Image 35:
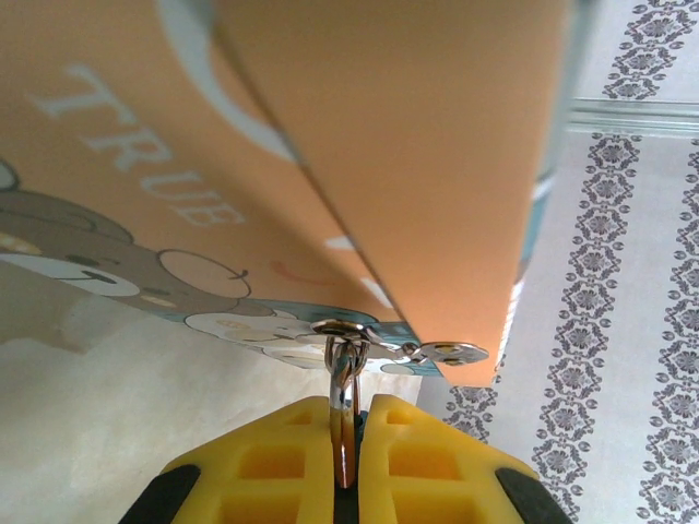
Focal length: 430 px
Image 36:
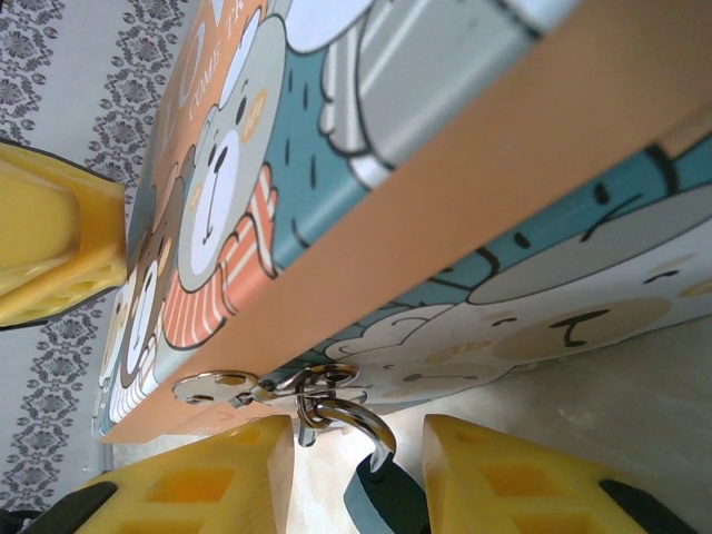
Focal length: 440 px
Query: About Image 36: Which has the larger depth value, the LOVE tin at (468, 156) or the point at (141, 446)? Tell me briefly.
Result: The point at (141, 446) is further.
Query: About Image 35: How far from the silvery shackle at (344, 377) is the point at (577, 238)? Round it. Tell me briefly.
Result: Best guess: 70 centimeters.
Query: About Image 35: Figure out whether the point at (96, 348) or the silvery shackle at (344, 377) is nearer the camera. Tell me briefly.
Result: The silvery shackle at (344, 377).
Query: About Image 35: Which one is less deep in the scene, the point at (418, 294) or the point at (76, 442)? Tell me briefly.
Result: The point at (418, 294) is nearer.
